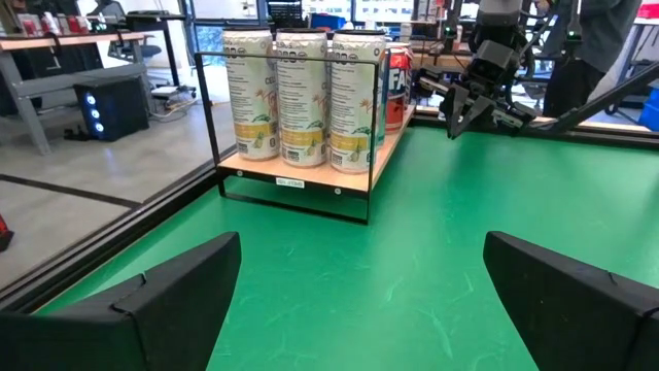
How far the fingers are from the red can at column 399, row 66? 17.5 inches.
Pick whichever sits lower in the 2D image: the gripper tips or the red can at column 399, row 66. The gripper tips.
